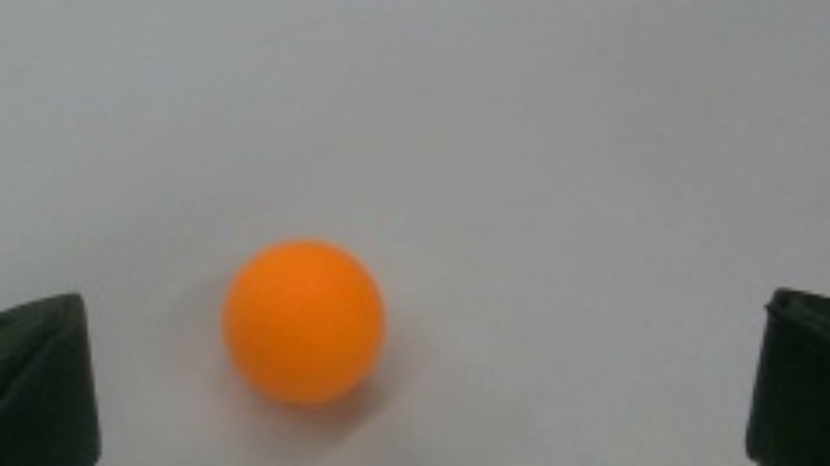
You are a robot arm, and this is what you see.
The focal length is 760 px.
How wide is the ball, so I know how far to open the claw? Approx. 3.8 cm
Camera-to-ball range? Approx. 17.3 cm
